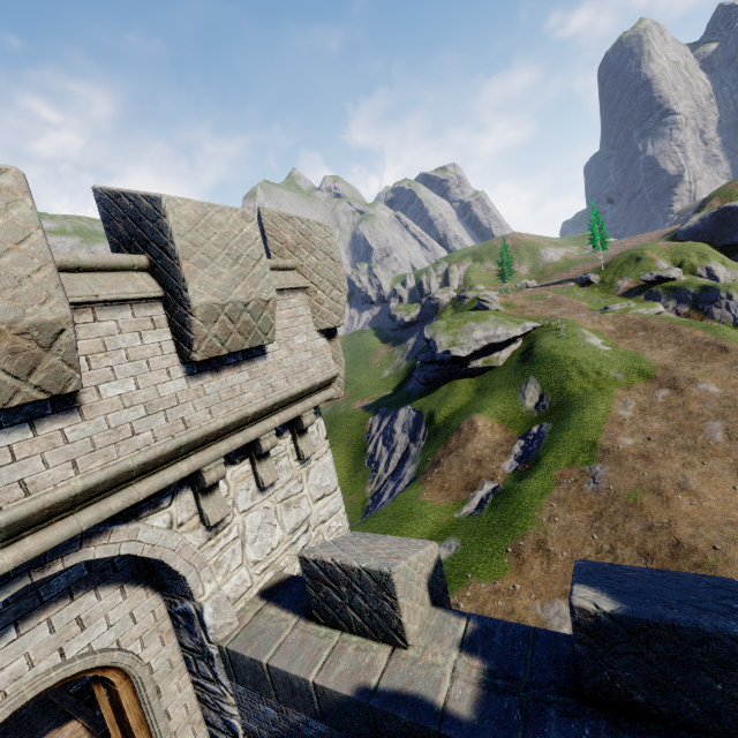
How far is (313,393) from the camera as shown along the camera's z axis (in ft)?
21.7

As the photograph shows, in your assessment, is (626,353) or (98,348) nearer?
(98,348)

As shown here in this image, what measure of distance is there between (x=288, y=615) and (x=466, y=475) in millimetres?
28512

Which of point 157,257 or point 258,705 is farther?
point 258,705

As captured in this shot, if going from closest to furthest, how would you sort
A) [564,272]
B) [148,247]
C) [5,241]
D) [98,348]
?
[5,241], [98,348], [148,247], [564,272]

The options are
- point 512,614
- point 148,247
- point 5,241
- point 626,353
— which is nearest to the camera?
point 5,241

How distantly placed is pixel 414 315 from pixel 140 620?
7470 centimetres

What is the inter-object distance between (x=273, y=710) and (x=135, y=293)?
5.15 metres

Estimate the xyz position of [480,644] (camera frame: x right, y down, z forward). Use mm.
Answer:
(1190, 2940, 3945)

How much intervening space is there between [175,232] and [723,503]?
87.4 feet

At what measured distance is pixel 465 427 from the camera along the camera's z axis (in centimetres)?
3622

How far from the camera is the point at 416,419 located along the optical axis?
146 ft

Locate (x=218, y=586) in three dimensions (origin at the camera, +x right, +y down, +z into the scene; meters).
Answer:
(-1.99, 2.88, 4.89)

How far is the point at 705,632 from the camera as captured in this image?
2648 mm

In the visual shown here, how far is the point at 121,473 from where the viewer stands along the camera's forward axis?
12.0 ft

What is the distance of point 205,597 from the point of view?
4.70m

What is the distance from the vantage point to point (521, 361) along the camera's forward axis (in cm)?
3928

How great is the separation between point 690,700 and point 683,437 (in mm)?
27297

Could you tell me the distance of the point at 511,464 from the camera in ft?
97.4

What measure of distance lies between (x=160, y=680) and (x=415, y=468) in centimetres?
3388

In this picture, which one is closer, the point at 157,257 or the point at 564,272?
the point at 157,257

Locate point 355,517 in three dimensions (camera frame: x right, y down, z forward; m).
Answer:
(-1.35, 15.10, 37.59)

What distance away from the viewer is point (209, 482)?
4.66m
